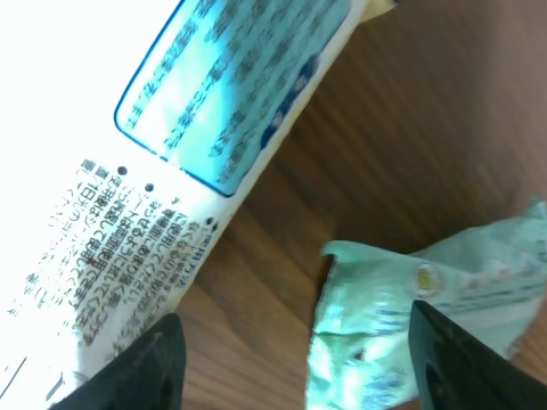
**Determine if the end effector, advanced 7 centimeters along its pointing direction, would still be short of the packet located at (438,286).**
No.

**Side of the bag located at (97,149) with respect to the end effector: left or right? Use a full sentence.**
Relative to my fingers, the bag located at (97,149) is on my left.

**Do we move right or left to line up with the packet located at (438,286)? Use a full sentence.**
To center on the packet located at (438,286), the arm must translate right.

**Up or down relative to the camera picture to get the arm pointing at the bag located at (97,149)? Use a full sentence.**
Seen from the hand camera, aiming at the bag located at (97,149) calls for a shift up.

